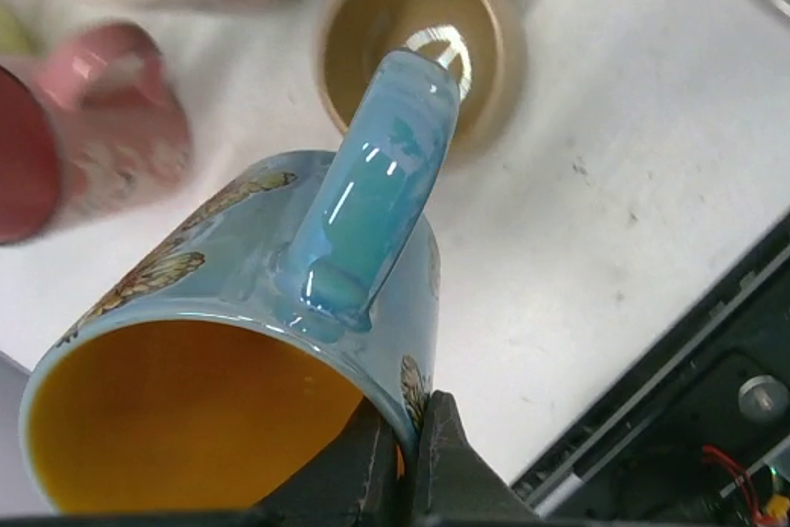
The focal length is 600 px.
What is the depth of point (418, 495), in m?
0.082
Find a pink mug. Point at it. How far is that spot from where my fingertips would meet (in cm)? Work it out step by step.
Where the fingertips would meet: at (412, 402), depth ~ 14.9 cm
Pink mug: at (49, 140), depth ~ 26.6 cm
Forward = object depth - fingertip depth = 26.6 - 14.9 = 11.7 cm
Right of the fingertips ~ -16.8 cm
Down from the fingertips ~ -10.4 cm
Straight-line distance = sqrt(forward**2 + right**2 + down**2) = sqrt(11.7**2 + (-16.8)**2 + (-10.4)**2) = 23.0 cm
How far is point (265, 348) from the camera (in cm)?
18.2
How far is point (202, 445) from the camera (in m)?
0.160
